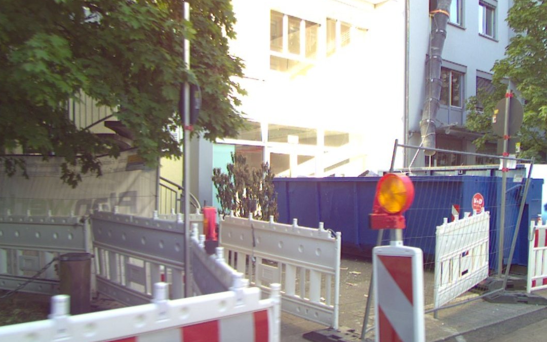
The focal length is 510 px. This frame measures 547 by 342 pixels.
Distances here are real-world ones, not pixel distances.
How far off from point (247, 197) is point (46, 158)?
5.02 m

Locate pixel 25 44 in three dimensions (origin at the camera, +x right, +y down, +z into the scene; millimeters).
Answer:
(-1766, -869, 3585)

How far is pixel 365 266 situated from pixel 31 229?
6.09m

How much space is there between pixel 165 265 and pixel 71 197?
2.67 metres

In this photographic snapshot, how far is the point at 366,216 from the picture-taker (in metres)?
10.7

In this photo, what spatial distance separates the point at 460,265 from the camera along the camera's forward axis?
679 centimetres

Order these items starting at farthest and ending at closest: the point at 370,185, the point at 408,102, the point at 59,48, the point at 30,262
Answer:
1. the point at 408,102
2. the point at 370,185
3. the point at 30,262
4. the point at 59,48

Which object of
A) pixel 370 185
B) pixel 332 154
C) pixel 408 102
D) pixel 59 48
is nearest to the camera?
pixel 59 48

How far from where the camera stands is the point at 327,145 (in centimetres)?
1642

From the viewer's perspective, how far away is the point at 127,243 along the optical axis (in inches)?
212

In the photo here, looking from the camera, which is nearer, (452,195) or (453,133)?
(452,195)

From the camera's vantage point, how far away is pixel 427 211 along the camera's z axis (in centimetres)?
941

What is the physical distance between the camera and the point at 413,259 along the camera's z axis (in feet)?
34.6

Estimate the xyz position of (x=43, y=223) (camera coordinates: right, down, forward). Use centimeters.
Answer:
(-293, 64, 635)

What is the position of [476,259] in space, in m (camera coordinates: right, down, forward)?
(2.84, 1.19, 7.26)

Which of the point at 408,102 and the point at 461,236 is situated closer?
the point at 461,236

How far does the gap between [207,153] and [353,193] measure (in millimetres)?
3762

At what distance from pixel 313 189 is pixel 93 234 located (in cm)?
689

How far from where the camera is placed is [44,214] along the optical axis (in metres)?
6.32

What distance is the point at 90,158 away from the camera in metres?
6.31

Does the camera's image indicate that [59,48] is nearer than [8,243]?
Yes

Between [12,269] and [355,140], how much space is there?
13.5 metres

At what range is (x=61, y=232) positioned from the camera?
6.15 m
